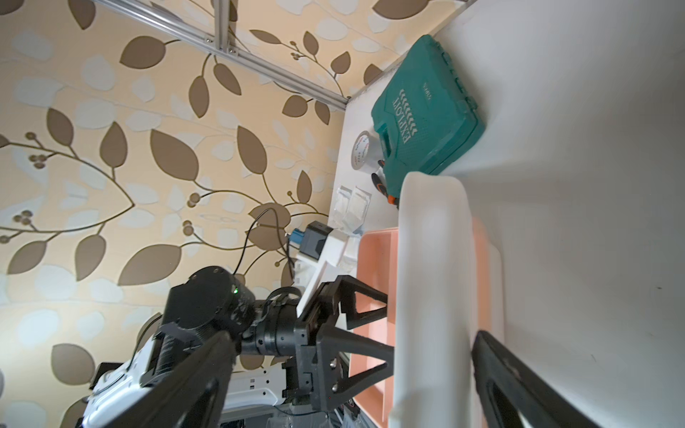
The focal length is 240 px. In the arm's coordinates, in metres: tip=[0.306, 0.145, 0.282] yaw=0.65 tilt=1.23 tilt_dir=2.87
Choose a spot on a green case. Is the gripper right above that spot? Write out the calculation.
Green case: pixel (429, 125)
Spot straight below the gripper: (601, 330)
Error right in the image ≈ -0.114 m
Error up in the image ≈ 0.278 m
Image right, in the arm's axes = (cos(yaw), sin(yaw)) = (cos(0.65), sin(0.65)) = (0.796, 0.605)
Image up, in the arm's axes = (-sin(yaw), cos(yaw)) = (-0.605, 0.796)
Move = error right × image right + error up × image up = -0.114 × (0.796, 0.605) + 0.278 × (-0.605, 0.796) = (-0.259, 0.152) m
New position = tip + move = (0.306, 0.145) + (-0.259, 0.152) = (0.047, 0.297) m
Length of the move = √((-0.259)² + 0.152²) = 0.300 m
Lined up (within 0.02 m)? 0.300 ≥ 0.02, so no
